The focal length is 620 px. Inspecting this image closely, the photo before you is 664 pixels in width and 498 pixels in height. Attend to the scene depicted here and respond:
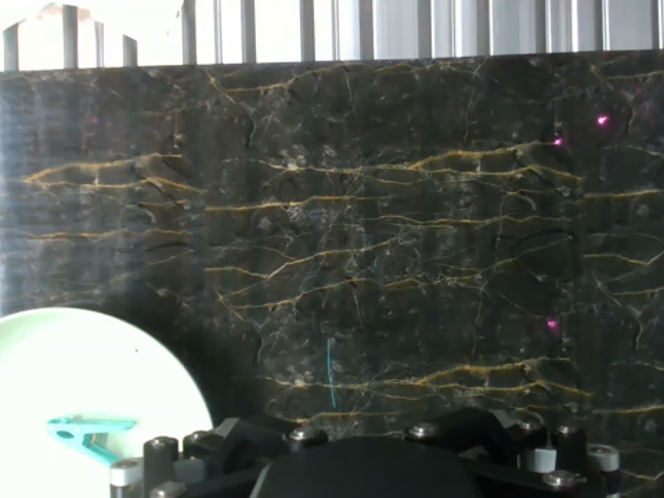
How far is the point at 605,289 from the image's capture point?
0.414 m

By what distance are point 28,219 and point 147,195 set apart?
0.080m

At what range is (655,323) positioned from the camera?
0.412 m

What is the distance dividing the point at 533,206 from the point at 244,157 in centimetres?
19.9

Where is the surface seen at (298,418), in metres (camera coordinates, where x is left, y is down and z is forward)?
(0.023, 0.114, 0.426)

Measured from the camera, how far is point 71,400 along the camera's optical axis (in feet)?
1.405

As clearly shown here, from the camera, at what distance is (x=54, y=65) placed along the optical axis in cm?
43.2

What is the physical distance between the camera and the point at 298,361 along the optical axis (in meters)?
0.425

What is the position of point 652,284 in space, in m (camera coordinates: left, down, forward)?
(-0.217, 0.024, 0.412)

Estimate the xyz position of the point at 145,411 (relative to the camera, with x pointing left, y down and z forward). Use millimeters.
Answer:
(122, 107, 426)

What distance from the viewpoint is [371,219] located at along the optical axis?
422 millimetres

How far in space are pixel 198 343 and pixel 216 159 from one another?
124 millimetres

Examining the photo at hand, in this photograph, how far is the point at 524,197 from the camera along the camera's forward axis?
1.366ft

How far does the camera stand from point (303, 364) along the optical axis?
1.395 feet

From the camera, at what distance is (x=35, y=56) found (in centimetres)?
43.3

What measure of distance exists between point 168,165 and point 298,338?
14.5 centimetres

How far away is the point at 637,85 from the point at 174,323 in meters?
0.351

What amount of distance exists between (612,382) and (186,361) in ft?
0.944
